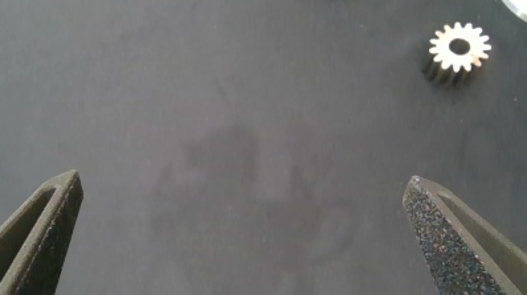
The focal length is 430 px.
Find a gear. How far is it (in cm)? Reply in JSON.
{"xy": [460, 48], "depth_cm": 32.3}
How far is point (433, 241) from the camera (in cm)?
11.0
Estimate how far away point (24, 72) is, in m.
0.42
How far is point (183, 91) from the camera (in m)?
0.38
